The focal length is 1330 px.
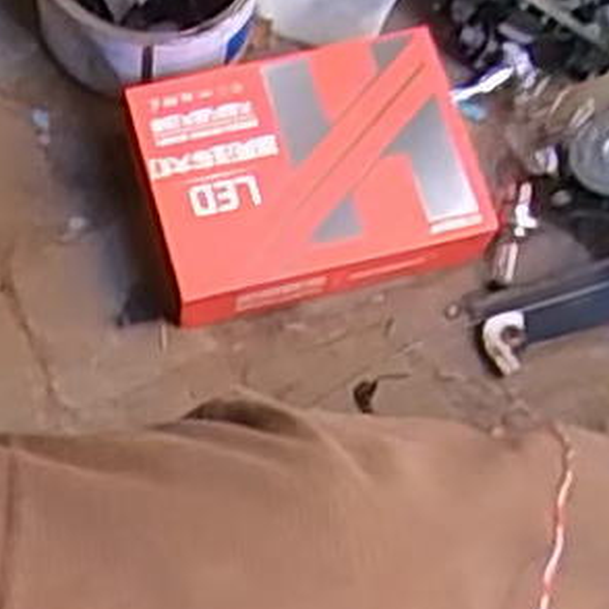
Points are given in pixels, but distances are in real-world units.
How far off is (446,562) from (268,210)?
16.94 inches

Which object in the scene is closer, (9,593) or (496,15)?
(9,593)

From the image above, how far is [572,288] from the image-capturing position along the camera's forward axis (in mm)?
892

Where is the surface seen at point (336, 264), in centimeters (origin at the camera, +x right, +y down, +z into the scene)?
(2.0, -2.5, 83.5)

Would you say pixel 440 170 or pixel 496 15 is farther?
pixel 496 15

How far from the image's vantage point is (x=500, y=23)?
3.085ft

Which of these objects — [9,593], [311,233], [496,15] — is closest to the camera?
[9,593]

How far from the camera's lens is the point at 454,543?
44.9 cm

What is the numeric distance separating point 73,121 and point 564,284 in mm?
351

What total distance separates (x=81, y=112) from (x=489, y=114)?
0.944ft

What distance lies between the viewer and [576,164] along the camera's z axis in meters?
0.904

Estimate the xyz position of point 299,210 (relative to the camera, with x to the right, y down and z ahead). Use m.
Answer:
(-0.003, -0.060, 0.840)

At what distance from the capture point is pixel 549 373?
2.905ft

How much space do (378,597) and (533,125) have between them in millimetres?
592

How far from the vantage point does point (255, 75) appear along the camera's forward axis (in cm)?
87.7

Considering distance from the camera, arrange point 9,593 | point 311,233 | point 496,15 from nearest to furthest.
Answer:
point 9,593, point 311,233, point 496,15

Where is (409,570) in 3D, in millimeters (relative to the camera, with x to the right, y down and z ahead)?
(33, 83, 421)

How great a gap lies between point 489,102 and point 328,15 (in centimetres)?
13.4

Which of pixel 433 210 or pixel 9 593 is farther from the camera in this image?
pixel 433 210

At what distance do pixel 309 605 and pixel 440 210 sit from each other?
1.575ft

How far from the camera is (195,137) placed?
85.2cm

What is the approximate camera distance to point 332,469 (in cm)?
42.4

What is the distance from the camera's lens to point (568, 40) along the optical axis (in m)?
0.938
